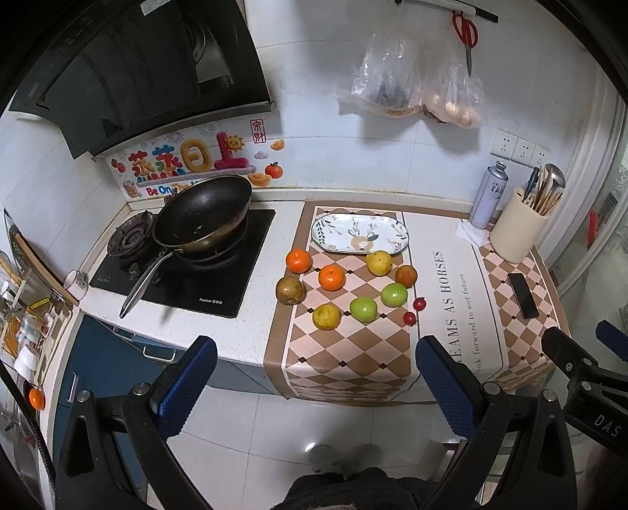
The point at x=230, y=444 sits 913 mm from the camera.
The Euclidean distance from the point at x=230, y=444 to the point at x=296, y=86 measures 1490 mm.
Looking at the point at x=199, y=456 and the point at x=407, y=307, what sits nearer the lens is the point at x=407, y=307.
